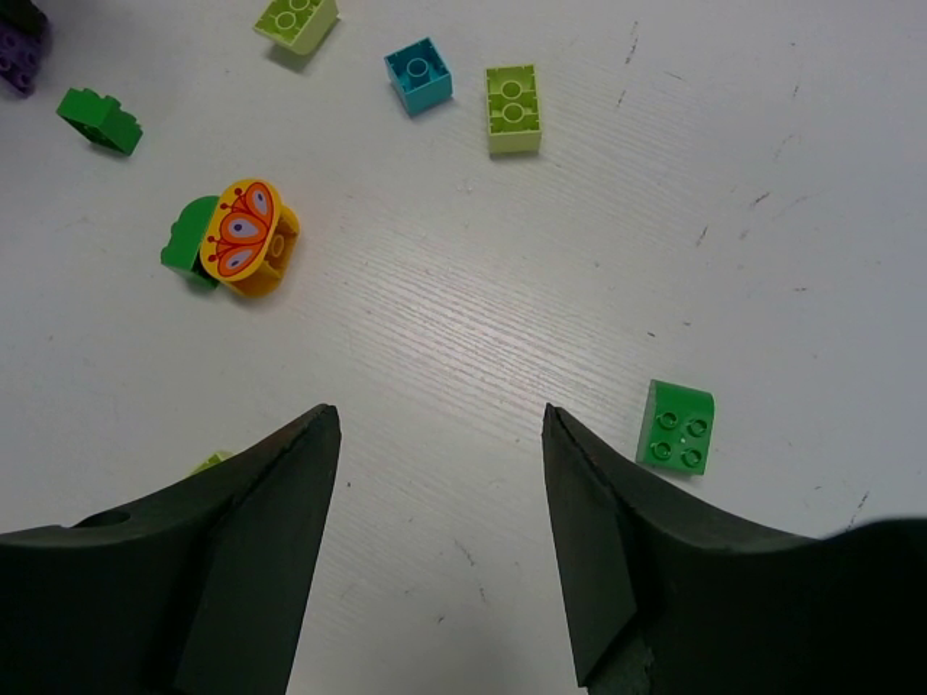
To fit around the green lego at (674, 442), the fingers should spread 1.3 inches.
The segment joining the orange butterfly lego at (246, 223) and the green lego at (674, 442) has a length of 10.4 inches.
